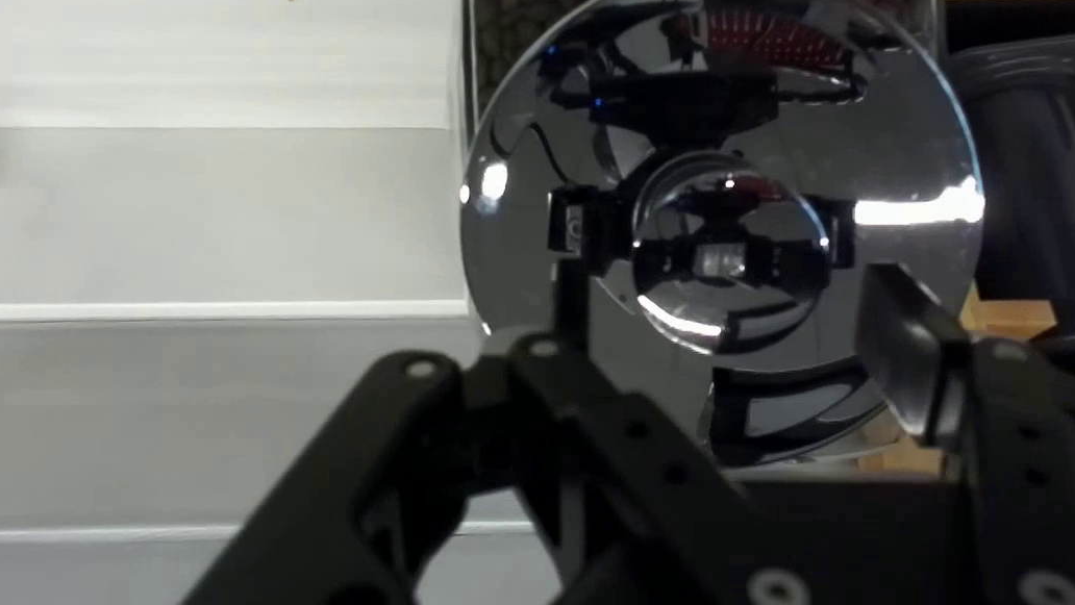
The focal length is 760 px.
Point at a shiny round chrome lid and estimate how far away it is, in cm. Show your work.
Location: (729, 98)
Edge pixels: (461, 247), (961, 116)
Span in pixels = sqrt((961 - 461)**2 + (247 - 116)**2) = 517 px
Real span ~ 12.2 cm
Distance from the camera = focal length * real span / span in pixels = 760 * 12.2 / 517 = 17.9 cm
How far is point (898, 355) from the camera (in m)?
0.145
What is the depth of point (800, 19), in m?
0.179
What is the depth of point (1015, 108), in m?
0.321
